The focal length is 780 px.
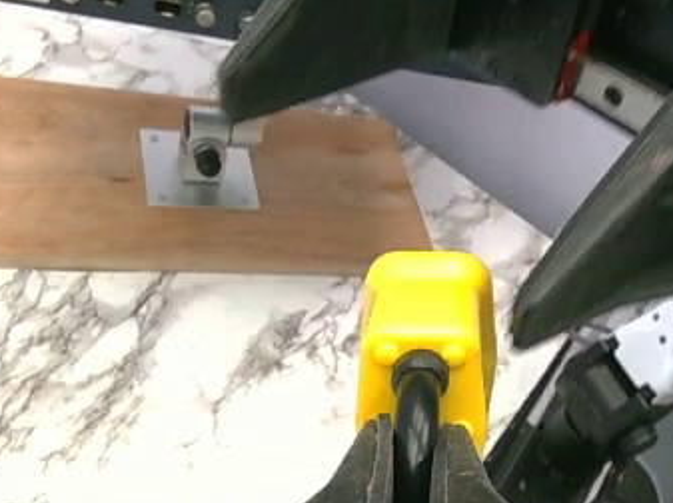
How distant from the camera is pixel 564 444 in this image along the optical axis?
63.7 cm

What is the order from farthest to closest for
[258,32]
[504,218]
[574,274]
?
[504,218]
[258,32]
[574,274]

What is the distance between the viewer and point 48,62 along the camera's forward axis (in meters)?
0.845

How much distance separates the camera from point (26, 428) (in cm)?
58.0

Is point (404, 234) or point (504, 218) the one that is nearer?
point (404, 234)

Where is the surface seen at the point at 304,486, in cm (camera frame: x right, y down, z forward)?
(-2.5, 18.1, 59.9)

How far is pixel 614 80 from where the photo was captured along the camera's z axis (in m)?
0.204

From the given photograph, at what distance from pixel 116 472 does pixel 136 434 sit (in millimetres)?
33

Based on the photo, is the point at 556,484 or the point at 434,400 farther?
the point at 556,484

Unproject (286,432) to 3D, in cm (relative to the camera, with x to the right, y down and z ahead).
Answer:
(-3.9, 14.5, 62.7)

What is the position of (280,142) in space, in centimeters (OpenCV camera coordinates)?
(-5.4, -11.0, 84.1)

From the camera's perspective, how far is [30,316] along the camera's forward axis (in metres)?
0.643

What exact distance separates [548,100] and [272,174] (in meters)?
0.604

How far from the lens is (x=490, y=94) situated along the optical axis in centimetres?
88.1

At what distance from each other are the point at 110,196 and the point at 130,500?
0.932ft

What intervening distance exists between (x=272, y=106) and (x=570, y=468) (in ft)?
1.774

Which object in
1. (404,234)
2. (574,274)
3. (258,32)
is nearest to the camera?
(574,274)

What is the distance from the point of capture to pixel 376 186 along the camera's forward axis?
0.837 meters

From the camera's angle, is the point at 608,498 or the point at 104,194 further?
the point at 104,194

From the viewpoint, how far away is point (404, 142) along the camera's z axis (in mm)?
918

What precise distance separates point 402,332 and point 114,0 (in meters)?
0.367

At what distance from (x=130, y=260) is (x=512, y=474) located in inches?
14.60

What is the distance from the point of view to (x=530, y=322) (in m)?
0.138
